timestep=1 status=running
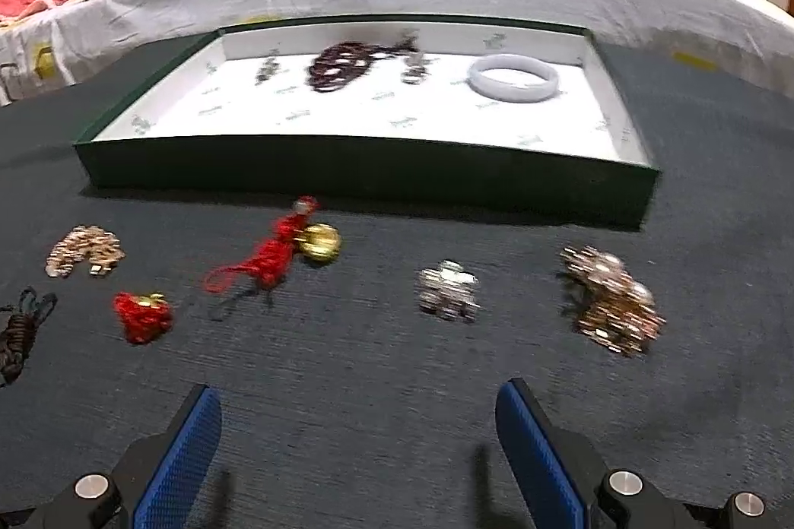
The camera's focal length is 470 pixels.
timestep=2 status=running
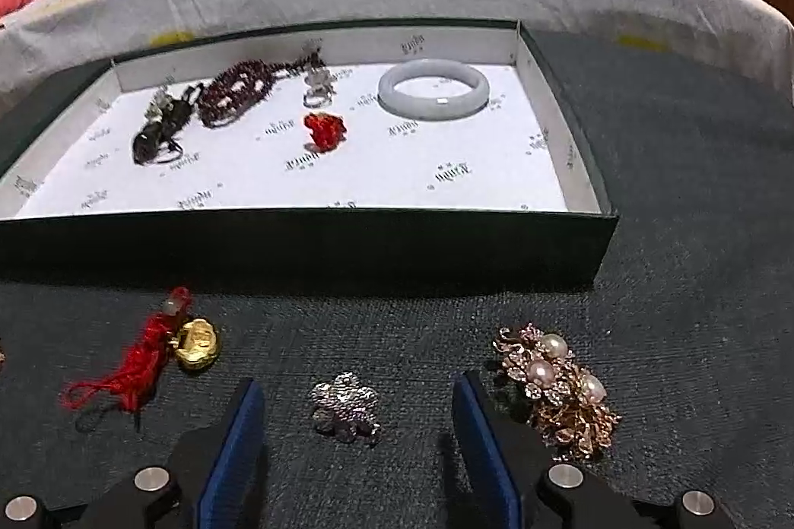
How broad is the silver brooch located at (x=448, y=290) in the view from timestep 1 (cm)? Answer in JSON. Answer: {"value_cm": 2.3}
